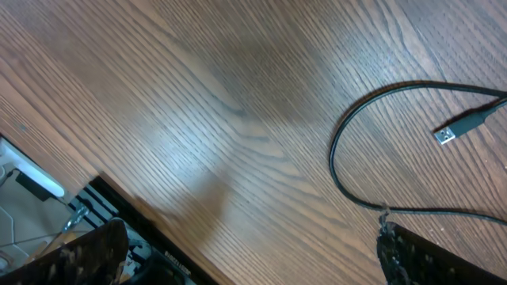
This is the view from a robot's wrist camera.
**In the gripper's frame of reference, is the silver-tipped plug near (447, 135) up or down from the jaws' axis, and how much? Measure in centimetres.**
down: 2.6 cm

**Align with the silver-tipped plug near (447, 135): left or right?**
right

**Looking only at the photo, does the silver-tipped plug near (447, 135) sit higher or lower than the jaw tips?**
higher

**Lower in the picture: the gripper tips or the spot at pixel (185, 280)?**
the spot at pixel (185, 280)

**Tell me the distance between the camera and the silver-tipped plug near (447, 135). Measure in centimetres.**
23.7 cm

